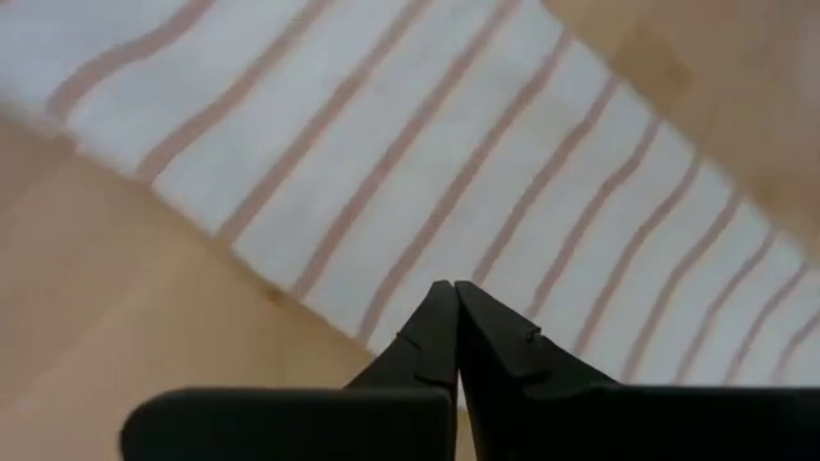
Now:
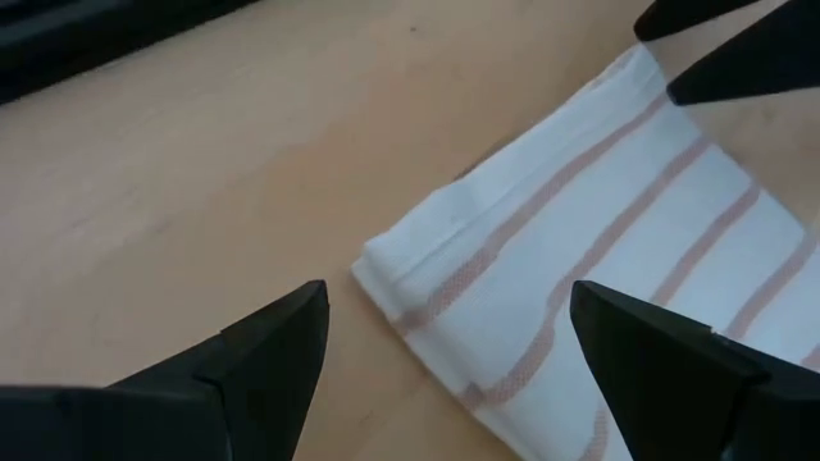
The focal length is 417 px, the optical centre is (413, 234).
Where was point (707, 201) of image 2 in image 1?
out of view
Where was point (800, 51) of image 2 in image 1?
out of view
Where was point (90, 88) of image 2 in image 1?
out of view
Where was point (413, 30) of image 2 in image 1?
out of view
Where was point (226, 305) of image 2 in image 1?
out of view
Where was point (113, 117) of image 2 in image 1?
out of view
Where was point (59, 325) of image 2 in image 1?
out of view
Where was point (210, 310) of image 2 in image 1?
out of view
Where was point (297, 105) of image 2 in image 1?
out of view
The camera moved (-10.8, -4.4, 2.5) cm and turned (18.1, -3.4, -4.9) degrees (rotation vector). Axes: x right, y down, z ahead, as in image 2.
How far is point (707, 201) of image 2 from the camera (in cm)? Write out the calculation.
In image 1: out of view, so can't triangulate
Estimated depth ~ 19.8 cm
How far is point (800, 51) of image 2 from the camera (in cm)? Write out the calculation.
In image 1: out of view, so can't triangulate
Estimated depth ~ 15.4 cm
